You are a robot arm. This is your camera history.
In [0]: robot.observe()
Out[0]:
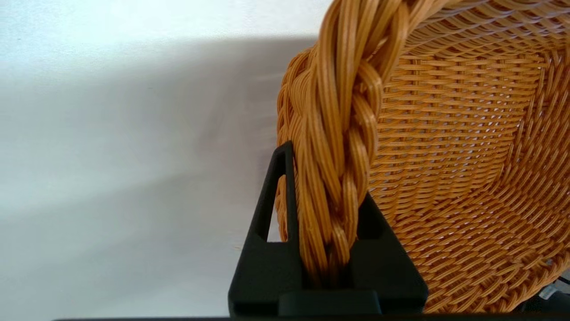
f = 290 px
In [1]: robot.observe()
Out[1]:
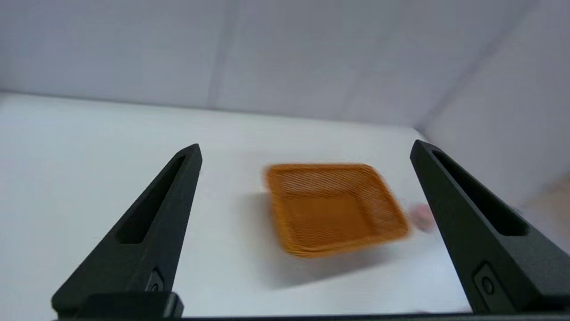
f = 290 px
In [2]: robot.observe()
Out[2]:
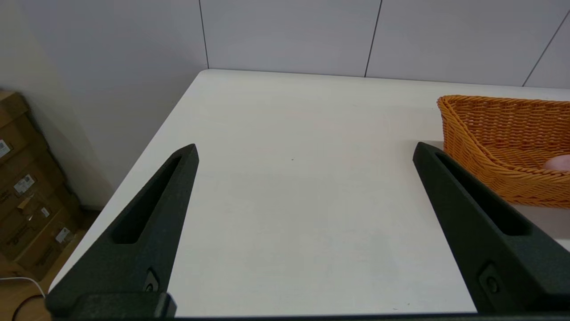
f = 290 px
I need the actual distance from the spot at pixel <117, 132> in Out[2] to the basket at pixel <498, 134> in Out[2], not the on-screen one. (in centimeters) Best guess: 92.2 cm.
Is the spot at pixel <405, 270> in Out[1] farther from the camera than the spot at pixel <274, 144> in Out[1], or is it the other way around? Farther: the spot at pixel <274, 144> in Out[1]
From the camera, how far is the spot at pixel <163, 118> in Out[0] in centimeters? The camera is 14.0 cm from the spot at pixel <163, 118> in Out[0].
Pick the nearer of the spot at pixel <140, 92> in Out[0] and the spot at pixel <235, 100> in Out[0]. The spot at pixel <140, 92> in Out[0], it seems.
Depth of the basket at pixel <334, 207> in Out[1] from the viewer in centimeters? Estimated at 63.0 cm.
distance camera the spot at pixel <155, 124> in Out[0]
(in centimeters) Approximately 13.9 cm.
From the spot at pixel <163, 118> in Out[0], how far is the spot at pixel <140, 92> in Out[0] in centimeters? Best guess: 1.6 cm.
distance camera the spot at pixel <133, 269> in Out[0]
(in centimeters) Estimated at 15.5 cm.
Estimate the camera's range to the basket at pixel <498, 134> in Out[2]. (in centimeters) Approximately 46.7 cm.
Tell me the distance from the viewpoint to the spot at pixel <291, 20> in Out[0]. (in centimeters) Depth: 15.6 cm.
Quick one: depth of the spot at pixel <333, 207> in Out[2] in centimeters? Close to 37.7 cm.
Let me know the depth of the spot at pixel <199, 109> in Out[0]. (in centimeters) It's roughly 14.8 cm from the lens.
